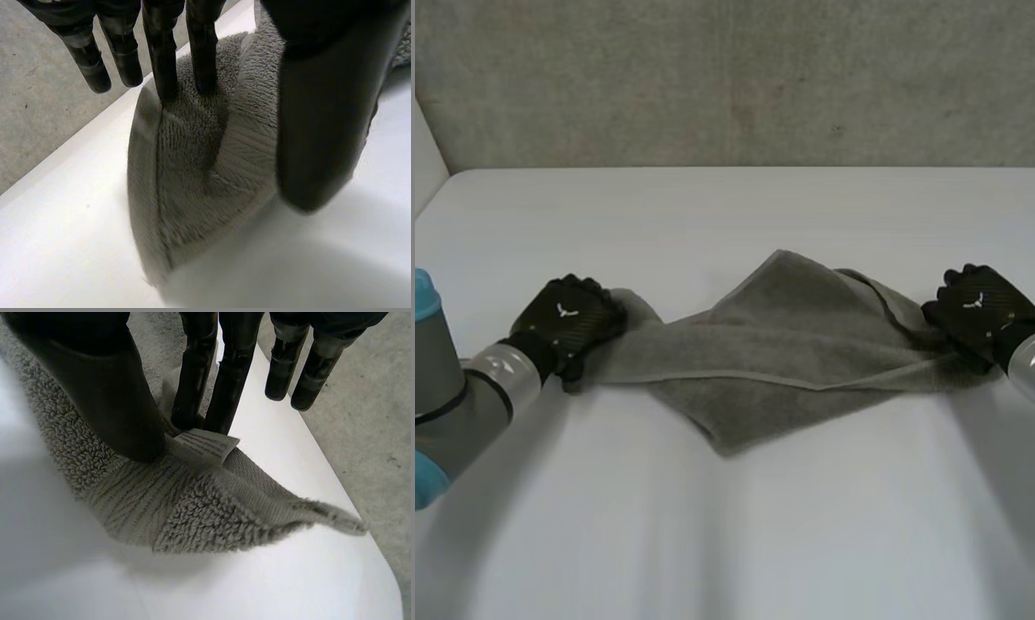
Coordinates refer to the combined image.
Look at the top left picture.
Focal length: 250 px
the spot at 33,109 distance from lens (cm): 51
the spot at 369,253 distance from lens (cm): 16
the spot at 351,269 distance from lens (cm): 16
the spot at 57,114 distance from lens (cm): 54
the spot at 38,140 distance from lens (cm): 52
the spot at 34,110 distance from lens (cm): 51
